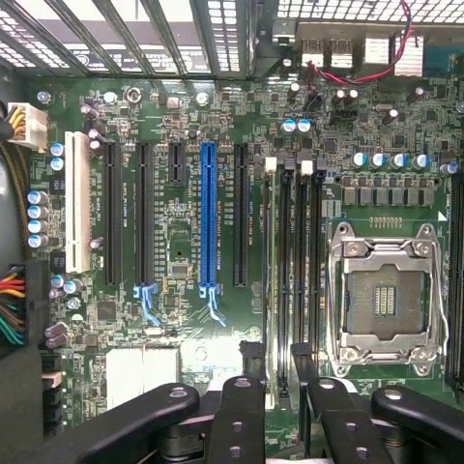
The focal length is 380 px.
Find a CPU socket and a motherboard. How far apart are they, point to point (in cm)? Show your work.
CPU socket: pixel (385, 314), depth ≈ 25.0 cm
Motherboard: pixel (277, 212), depth ≈ 24.7 cm
Offset across the image ≈ 9.8 cm
Depth offset = 25.0 - 24.7 = 0.3 cm
Total distance = √(offset across the image² + depth offset²) = √(9.8² + 0.3²) = 9.8 cm
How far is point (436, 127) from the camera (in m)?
0.25
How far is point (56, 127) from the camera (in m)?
0.24
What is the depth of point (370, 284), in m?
0.25
